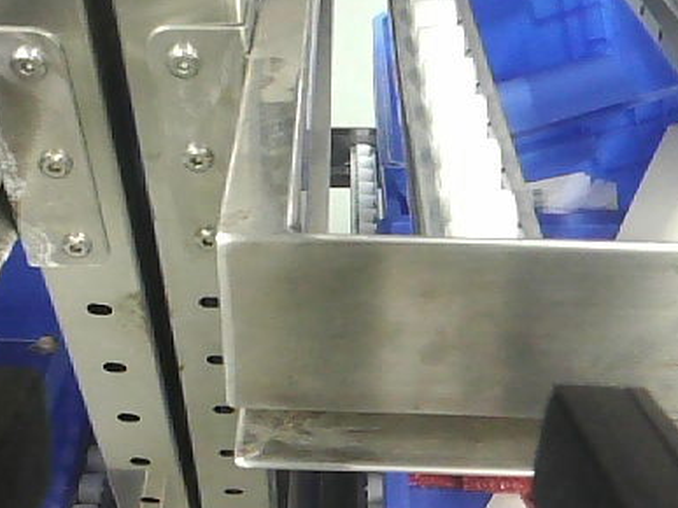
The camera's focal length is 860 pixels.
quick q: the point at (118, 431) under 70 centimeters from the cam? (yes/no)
yes
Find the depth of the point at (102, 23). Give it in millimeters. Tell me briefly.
From the viewpoint of this photo, the point at (102, 23) is 331 millimeters away.
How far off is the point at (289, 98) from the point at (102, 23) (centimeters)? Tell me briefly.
As the crow flies, the point at (102, 23) to the point at (289, 98) is 8.8 centimeters.
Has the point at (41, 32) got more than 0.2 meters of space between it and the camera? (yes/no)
yes
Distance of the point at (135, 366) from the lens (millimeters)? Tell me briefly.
The estimated depth of the point at (135, 366) from the camera is 472 millimeters.
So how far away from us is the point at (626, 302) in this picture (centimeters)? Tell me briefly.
Relative to the camera, the point at (626, 302) sits at a depth of 25.0 centimeters.
